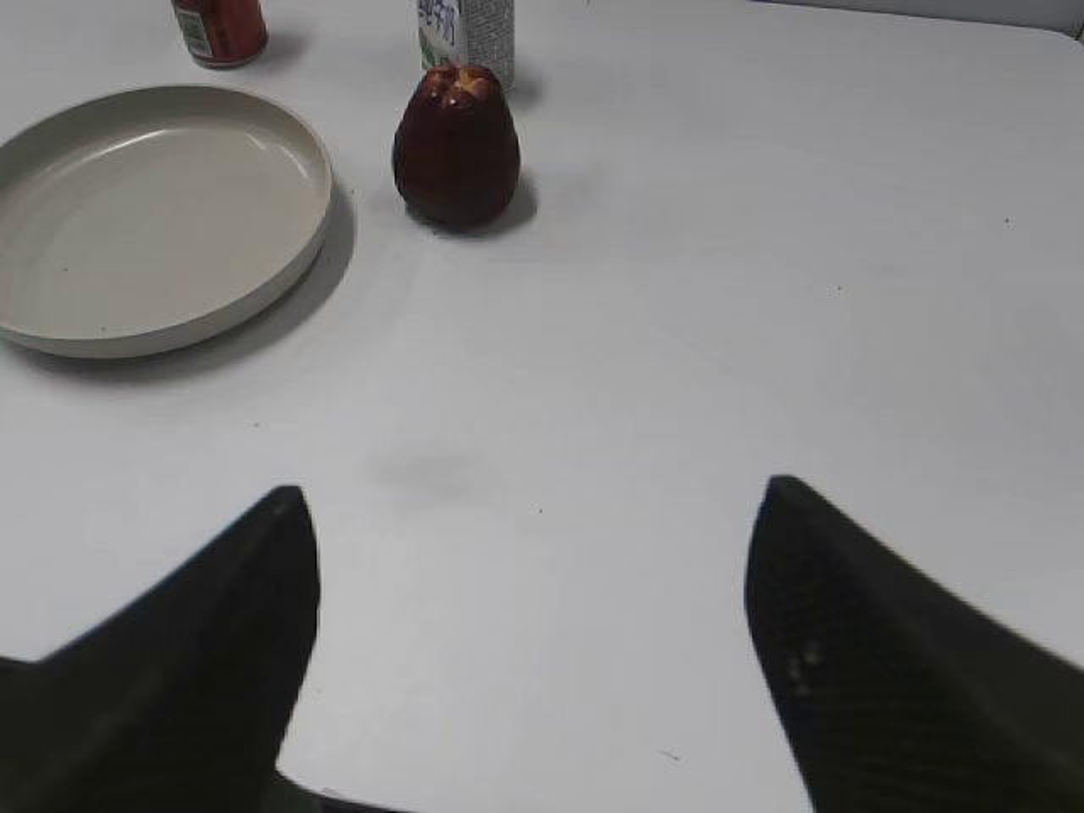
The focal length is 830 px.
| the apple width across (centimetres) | 6.9 |
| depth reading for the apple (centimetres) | 44.4 |
